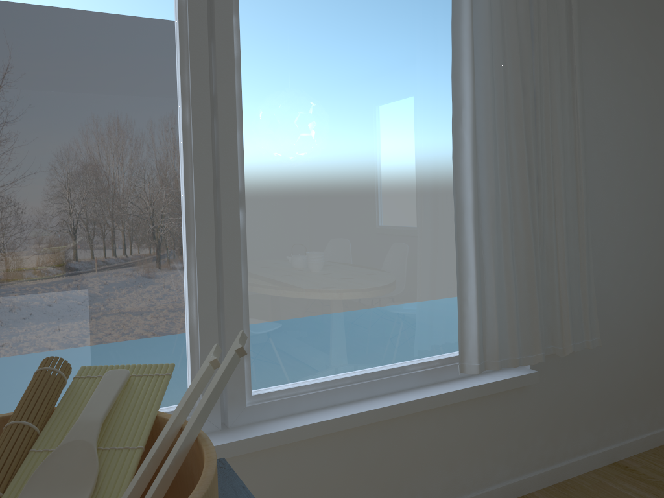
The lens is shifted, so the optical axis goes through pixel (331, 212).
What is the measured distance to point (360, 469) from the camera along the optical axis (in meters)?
2.13

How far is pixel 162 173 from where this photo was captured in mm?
1878

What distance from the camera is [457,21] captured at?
229 cm

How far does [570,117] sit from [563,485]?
165cm

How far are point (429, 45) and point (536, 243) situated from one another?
932 millimetres

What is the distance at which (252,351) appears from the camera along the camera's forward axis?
2028mm

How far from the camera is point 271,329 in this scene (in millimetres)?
2060

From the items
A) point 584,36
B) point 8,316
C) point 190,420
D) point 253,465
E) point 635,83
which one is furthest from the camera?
point 635,83

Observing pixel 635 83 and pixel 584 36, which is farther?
pixel 635 83

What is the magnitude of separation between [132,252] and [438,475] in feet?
4.87

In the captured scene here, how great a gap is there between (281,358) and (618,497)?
1624 millimetres

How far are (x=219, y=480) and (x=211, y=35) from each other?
1560 millimetres

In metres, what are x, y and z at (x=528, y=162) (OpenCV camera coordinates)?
(0.81, -0.21, 2.38)

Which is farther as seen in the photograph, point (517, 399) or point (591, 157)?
point (591, 157)

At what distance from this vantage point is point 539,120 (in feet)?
7.96

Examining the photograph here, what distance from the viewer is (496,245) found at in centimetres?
229

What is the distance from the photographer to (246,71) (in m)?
2.01

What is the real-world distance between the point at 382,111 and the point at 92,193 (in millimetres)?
1119

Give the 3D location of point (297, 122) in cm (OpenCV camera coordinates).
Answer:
(-12, -33, 210)

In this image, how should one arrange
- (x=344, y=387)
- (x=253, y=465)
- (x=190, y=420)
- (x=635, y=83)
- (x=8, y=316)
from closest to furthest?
(x=190, y=420) → (x=8, y=316) → (x=253, y=465) → (x=344, y=387) → (x=635, y=83)

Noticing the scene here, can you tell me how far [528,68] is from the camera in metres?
2.38

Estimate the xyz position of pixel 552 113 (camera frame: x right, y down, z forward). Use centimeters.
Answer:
(95, -43, 249)

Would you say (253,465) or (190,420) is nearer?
(190,420)
